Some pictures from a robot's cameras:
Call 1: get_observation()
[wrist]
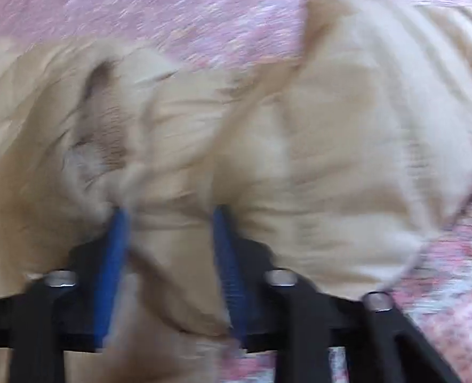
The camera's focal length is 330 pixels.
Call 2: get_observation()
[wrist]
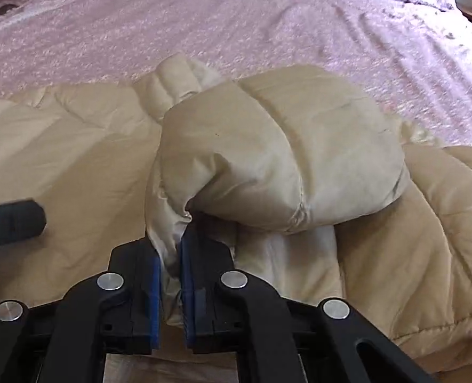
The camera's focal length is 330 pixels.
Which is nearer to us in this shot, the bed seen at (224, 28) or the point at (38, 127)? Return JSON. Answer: {"value": "point at (38, 127)"}
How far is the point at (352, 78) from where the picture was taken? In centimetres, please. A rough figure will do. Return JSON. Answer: {"value_cm": 41}
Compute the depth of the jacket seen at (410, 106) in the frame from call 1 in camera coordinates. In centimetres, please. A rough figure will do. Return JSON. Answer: {"value_cm": 13}
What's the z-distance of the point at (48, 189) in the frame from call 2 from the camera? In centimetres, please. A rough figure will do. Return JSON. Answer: {"value_cm": 18}
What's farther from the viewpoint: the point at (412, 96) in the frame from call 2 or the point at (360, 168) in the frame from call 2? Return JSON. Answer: {"value": "point at (412, 96) in the frame from call 2"}
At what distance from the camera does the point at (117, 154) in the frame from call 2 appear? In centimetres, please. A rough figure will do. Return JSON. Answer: {"value_cm": 22}
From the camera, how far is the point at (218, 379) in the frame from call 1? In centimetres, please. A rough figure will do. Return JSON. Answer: {"value_cm": 12}
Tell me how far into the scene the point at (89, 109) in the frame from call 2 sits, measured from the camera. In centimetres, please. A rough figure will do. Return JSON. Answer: {"value_cm": 25}
